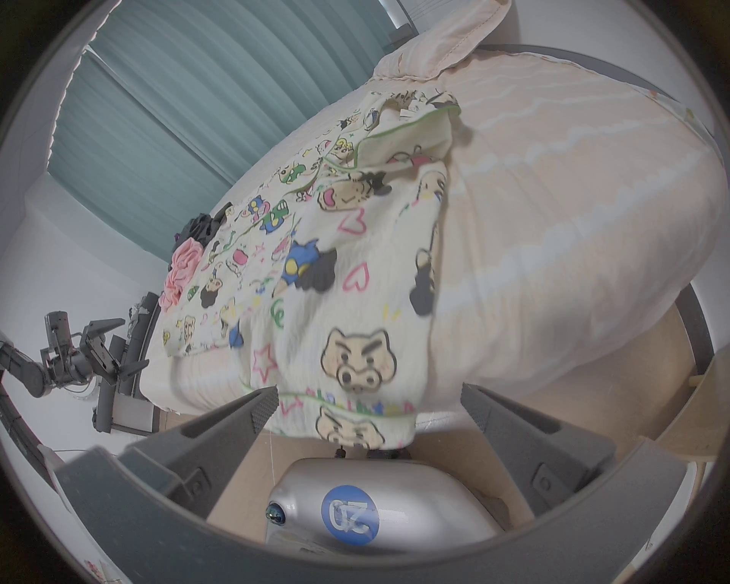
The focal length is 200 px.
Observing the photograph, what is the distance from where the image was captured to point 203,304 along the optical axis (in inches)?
10.14

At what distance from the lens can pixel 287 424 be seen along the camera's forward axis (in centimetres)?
12.5

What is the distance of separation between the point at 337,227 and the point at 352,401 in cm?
11.4

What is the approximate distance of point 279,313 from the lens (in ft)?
0.446

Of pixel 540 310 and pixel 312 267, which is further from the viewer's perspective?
pixel 312 267

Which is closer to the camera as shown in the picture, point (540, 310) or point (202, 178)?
point (540, 310)

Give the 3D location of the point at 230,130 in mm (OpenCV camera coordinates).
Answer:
(-1025, -1242, 1052)

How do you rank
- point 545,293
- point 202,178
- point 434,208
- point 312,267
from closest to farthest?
point 545,293 < point 434,208 < point 312,267 < point 202,178

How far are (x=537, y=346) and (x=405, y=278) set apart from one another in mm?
85

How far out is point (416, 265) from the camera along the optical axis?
102 mm

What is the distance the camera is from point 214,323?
22.0 centimetres

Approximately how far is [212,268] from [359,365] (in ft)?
1.217

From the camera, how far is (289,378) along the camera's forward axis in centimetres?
12.8

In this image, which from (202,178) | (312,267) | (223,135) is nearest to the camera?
(312,267)

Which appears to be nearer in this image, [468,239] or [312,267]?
[468,239]

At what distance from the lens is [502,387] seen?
0.103 meters

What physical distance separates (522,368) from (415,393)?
0.068 metres

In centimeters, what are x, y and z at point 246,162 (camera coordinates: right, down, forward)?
(-97.2, -107.0, 129.4)

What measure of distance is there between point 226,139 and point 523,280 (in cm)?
194.7

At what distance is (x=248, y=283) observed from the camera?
0.207 meters

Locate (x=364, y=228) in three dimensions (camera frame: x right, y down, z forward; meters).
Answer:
(0.000, -0.042, 0.127)

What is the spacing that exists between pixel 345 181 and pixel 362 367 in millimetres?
128

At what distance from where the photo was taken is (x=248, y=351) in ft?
0.433
